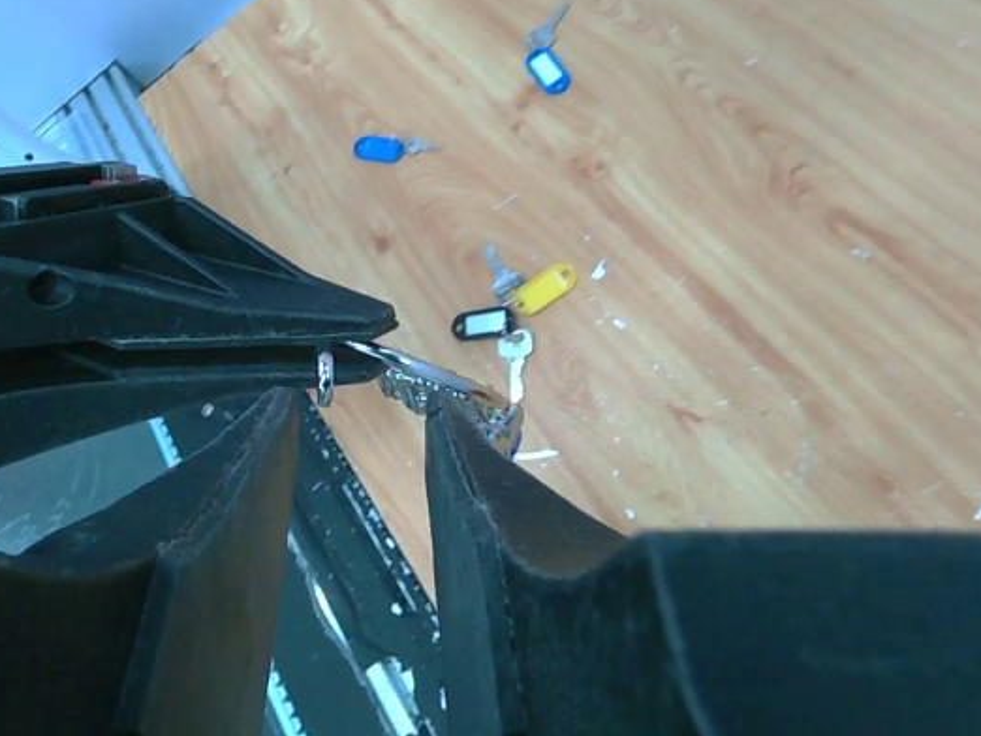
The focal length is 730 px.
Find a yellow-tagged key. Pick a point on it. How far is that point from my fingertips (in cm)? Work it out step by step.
Where the fingertips would meet: at (359, 408), depth ≈ 14.9 cm
Yellow-tagged key: at (557, 280), depth ≈ 52.1 cm
Ahead = object depth − fingertip depth = 52.1 − 14.9 = 37.2 cm
Right of the fingertips ≈ 12.5 cm
Down from the fingertips ≈ -4.2 cm
Distance = √(ahead² + right² + down²) = √(37.2² + 12.5² + (-4.2)²) = 39.5 cm
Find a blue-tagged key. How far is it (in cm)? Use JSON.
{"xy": [386, 149], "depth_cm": 62.2}
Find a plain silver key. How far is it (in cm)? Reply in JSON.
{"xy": [540, 36], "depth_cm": 60.7}
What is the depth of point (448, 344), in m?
0.541
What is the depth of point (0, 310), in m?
0.156
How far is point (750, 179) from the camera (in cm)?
49.9
